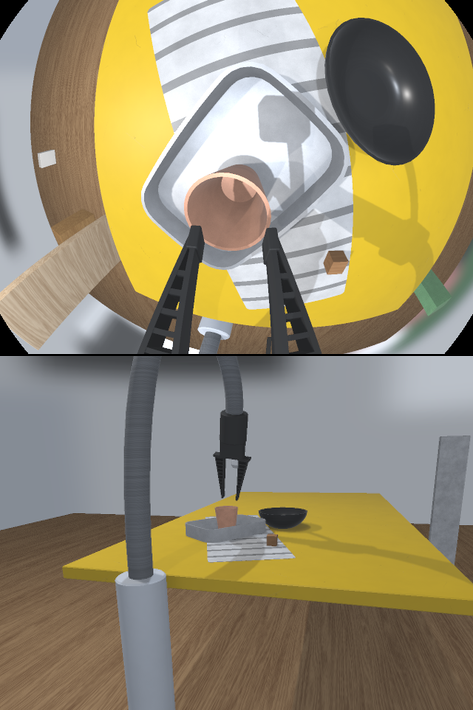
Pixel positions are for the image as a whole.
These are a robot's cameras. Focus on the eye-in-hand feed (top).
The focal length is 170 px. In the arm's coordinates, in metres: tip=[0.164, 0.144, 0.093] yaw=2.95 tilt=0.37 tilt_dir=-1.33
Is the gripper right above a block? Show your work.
Block: at (336, 262)
Spot straight below the gripper: (249, 184)
Gap right in the image: about 0.130 m
Gap up in the image: about -0.097 m
Image right, in the arm's axes = (cos(yaw), sin(yaw)) = (cos(2.95), sin(2.95)) = (-0.982, 0.190)
Image up, in the arm's axes = (-sin(yaw), cos(yaw)) = (-0.190, -0.982)
Move = gap right * image right + gap up * image up = 0.130 * (-0.982, 0.190) + (-0.097) * (-0.190, -0.982) = (-0.109, 0.120) m
Goal = tip + move = (0.164, 0.144) + (-0.109, 0.120) = (0.055, 0.264) m
Length of the move = sqrt((-0.109)^2 + 0.120^2) = 0.162 m
Lined up (within 0.02 m)? 0.162 >= 0.02, so no
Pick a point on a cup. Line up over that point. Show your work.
Cup: at (229, 208)
Spot straight below the gripper: (249, 184)
Gap right in the image: about -0.019 m
Gap up in the image: about -0.024 m
Image right, in the arm's axes = (cos(yaw), sin(yaw)) = (cos(2.95), sin(2.95)) = (-0.982, 0.190)
Image up, in the arm's axes = (-sin(yaw), cos(yaw)) = (-0.190, -0.982)
Move = gap right * image right + gap up * image up = -0.019 * (-0.982, 0.190) + (-0.024) * (-0.190, -0.982) = (0.023, 0.020) m
Goal = tip + move = (0.164, 0.144) + (0.023, 0.020) = (0.187, 0.164) m
Length of the move = sqrt(0.023^2 + 0.020^2) = 0.030 m
Already lined up (within 0.02 m)? 0.030 >= 0.02, so no
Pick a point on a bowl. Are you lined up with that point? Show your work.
Bowl: at (380, 90)
Spot straight below the gripper: (249, 184)
Gap right in the image: about 0.159 m
Gap up in the image: about 0.132 m
Image right, in the arm's axes = (cos(yaw), sin(yaw)) = (cos(2.95), sin(2.95)) = (-0.982, 0.190)
Image up, in the arm's axes = (-sin(yaw), cos(yaw)) = (-0.190, -0.982)
Move = gap right * image right + gap up * image up = 0.159 * (-0.982, 0.190) + 0.132 * (-0.190, -0.982) = (-0.181, -0.099) m
Goal = tip + move = (0.164, 0.144) + (-0.181, -0.099) = (-0.017, 0.045) m
Length of the move = sqrt((-0.181)^2 + (-0.099)^2) = 0.206 m
Lined up (within 0.02 m)? 0.206 >= 0.02, so no
